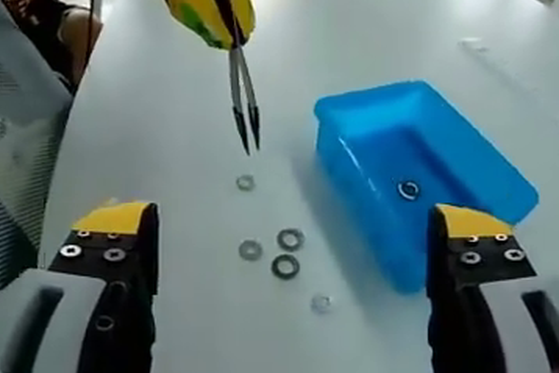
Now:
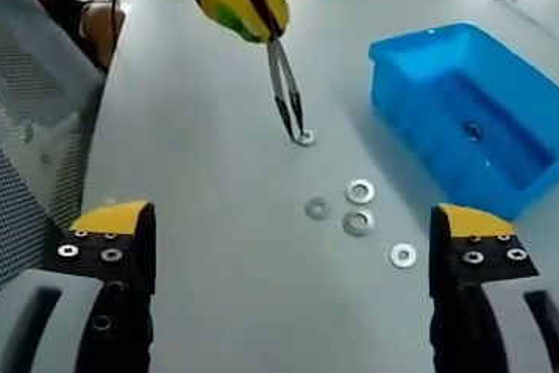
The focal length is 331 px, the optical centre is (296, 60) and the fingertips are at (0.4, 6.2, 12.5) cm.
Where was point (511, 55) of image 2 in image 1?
[459, 117]
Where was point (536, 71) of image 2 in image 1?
[480, 135]
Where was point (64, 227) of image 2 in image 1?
[30, 236]
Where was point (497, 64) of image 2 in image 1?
[445, 124]
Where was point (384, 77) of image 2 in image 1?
[328, 131]
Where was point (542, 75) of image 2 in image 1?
[486, 140]
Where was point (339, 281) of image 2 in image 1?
[263, 318]
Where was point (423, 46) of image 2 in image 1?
[372, 103]
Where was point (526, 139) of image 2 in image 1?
[465, 199]
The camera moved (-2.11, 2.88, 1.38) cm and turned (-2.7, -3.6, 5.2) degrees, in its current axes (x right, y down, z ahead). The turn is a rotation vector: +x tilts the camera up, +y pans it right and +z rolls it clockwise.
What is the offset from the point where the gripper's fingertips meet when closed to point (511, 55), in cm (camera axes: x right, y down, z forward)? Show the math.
In image 1: (459, 117)
Lens distortion: too large to triangulate
Depth by eye ≈ 24.1 cm
Right of the camera ≈ 18.5 cm
Down from the camera ≈ -0.4 cm
Offset = (right, down, depth) - fingertips = (18.5, -0.4, 24.1) - (0.4, 6.2, 12.5) = (18.1, -6.6, 11.6) cm
Would the fingertips close on that exact spot? no
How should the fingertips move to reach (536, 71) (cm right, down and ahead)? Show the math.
In image 1: (480, 135)
Lens distortion: too large to triangulate
Depth by eye ≈ 21.7 cm
Right of the camera ≈ 19.5 cm
Down from the camera ≈ 0.8 cm
Offset = (right, down, depth) - fingertips = (19.5, 0.8, 21.7) - (0.4, 6.2, 12.5) = (19.1, -5.4, 9.2) cm
Would the fingertips close on that exact spot? no
